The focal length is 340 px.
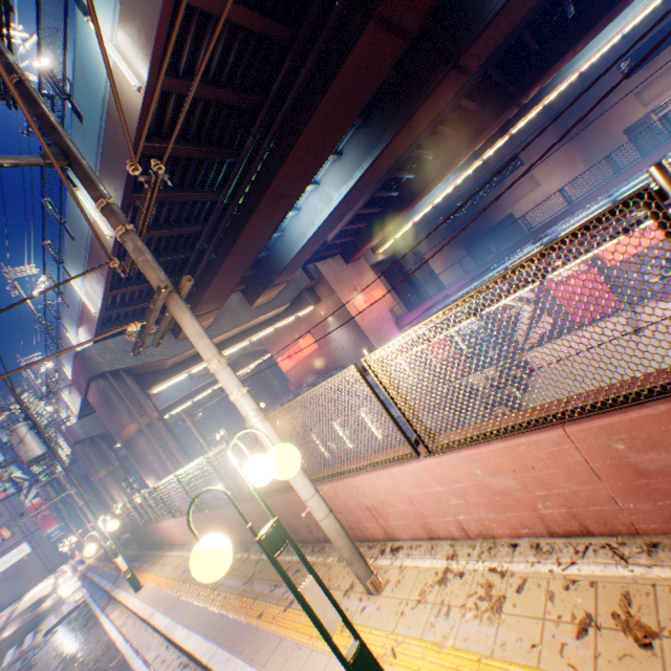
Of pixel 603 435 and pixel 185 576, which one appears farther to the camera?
pixel 185 576

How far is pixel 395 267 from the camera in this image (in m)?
38.8

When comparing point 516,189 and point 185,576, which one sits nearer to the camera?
point 185,576

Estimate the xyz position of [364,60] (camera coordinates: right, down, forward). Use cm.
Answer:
(71, -678, 827)

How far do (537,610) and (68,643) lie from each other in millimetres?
14817

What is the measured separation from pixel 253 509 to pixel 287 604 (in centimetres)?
223

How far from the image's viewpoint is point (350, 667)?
8.32 ft

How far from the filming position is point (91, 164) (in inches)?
377

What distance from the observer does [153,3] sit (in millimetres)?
6152

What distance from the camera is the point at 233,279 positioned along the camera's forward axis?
15734mm

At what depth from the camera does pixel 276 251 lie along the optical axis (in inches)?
752

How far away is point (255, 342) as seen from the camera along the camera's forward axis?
3809 centimetres

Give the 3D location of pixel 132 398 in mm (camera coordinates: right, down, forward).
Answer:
(-9902, 3096, 16375)

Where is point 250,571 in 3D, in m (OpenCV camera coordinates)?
(-1.61, 4.45, 6.31)

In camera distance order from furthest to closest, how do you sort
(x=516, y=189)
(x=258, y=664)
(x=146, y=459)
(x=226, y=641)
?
(x=516, y=189) → (x=146, y=459) → (x=226, y=641) → (x=258, y=664)

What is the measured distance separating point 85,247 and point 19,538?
5442 cm

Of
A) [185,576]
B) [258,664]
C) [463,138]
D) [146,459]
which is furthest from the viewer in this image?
[463,138]

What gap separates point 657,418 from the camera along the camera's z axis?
2.17m

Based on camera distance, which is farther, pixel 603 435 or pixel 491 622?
pixel 491 622

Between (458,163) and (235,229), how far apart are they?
59.6ft

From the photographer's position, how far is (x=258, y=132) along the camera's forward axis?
9727 mm

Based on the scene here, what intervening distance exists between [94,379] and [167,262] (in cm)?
726

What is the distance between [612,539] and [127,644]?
32.7 ft
